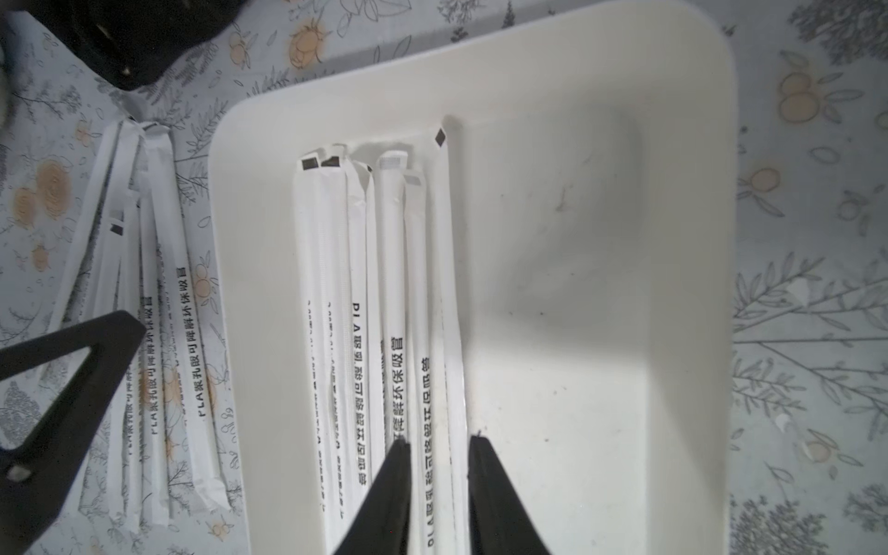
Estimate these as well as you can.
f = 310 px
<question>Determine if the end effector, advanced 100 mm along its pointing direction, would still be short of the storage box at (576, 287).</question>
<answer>no</answer>
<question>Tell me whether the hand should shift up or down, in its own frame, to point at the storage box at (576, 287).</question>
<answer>up</answer>
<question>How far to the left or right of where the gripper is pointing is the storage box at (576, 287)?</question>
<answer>right by 0.057 m</answer>
